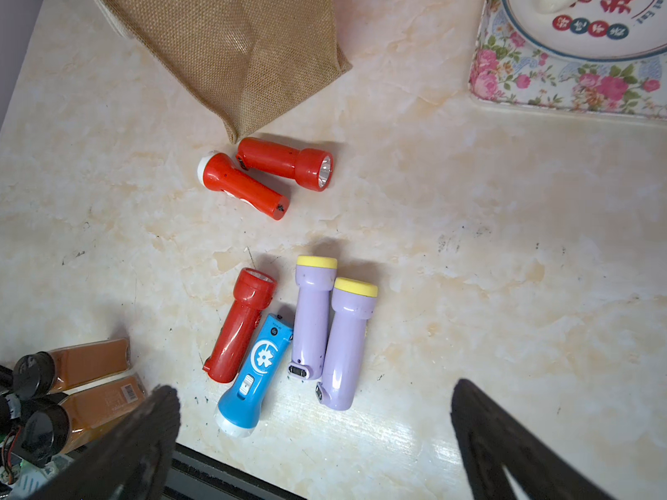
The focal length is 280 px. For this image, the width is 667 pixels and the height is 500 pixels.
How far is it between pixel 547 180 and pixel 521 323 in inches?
5.56

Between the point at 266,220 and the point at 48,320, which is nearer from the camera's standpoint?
the point at 266,220

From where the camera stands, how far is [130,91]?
0.438 m

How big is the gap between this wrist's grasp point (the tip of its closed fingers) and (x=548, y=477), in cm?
6.1

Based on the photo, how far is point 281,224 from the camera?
357 mm

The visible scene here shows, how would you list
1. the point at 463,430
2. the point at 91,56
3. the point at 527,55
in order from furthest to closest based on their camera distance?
the point at 91,56 → the point at 527,55 → the point at 463,430

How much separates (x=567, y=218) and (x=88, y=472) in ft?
1.260

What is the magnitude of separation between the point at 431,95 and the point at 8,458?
0.688 m

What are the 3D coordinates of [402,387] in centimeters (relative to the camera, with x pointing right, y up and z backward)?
(7.2, -13.5, -30.6)

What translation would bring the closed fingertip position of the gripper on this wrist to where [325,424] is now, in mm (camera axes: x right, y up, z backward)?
(-5, -132, -219)

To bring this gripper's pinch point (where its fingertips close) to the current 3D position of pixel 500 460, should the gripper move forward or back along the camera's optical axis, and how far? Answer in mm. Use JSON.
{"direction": "back", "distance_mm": 18}

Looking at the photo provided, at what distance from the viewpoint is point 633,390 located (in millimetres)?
273

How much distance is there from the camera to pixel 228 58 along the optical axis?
28.1cm

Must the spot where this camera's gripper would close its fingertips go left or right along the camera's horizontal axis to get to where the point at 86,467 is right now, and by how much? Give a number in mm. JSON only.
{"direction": "left", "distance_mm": 50}

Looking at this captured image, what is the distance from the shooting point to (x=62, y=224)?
1.405 ft

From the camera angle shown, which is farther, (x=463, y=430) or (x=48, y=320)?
(x=48, y=320)

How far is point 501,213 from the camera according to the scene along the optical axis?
311 millimetres

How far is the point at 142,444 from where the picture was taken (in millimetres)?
72

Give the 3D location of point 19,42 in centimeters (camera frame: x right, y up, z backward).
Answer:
(-66.0, 40.6, -52.6)

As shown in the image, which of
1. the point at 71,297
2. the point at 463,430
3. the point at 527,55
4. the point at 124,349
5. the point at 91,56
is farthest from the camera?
the point at 91,56

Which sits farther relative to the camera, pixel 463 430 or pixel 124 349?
pixel 124 349

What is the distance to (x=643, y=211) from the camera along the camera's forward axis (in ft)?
0.948

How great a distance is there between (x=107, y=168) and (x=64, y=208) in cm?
10.0

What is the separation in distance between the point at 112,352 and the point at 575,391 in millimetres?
518

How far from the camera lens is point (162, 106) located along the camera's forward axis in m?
0.421

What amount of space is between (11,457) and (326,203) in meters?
0.528

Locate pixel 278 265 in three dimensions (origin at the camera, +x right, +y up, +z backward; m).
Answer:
(-0.071, -0.017, -0.350)
